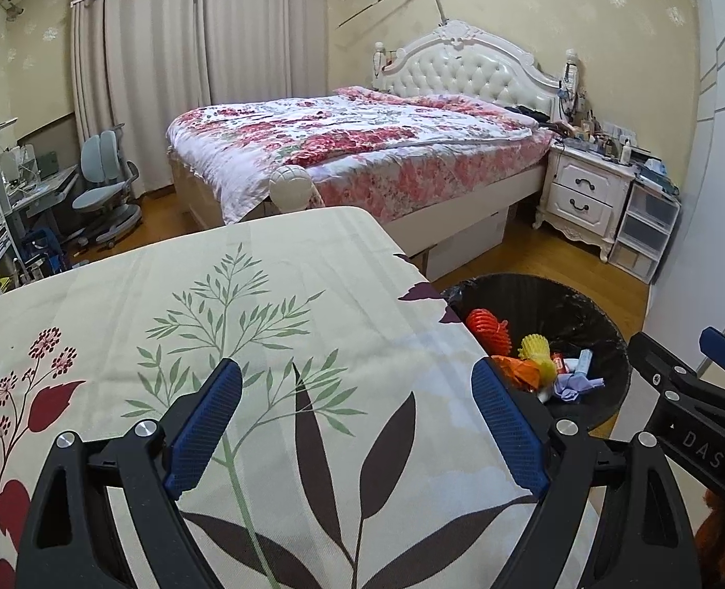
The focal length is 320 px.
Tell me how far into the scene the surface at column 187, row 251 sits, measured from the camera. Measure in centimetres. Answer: Around 37.4 centimeters
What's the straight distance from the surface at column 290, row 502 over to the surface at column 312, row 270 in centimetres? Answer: Around 23.5 centimeters
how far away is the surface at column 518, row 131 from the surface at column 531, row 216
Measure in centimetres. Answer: Around 72.4 centimeters
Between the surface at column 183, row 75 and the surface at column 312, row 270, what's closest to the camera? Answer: The surface at column 312, row 270
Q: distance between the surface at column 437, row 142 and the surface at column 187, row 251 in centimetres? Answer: Around 87.7 centimeters
